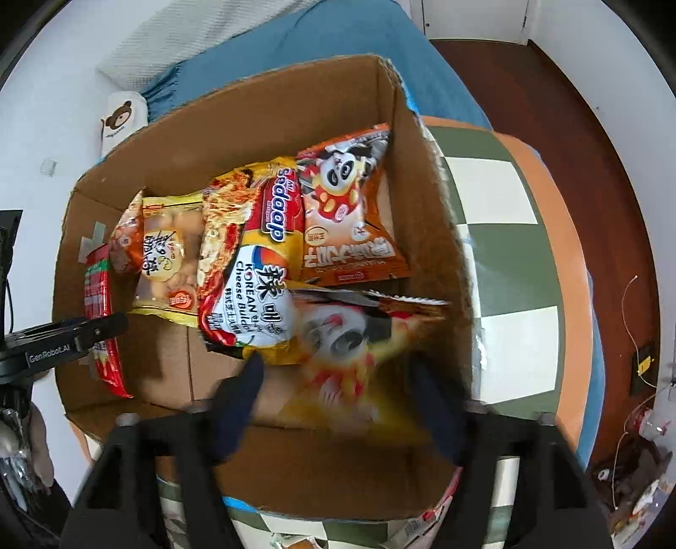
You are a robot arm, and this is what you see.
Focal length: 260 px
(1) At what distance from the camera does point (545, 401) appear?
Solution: 17.5 cm.
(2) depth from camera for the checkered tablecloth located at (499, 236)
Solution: 20.4 cm.
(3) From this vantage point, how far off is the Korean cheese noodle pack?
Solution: 19.7 cm.
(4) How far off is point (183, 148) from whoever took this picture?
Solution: 18.7 cm.
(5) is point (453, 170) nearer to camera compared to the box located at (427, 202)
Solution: No.
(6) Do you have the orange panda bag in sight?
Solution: Yes.
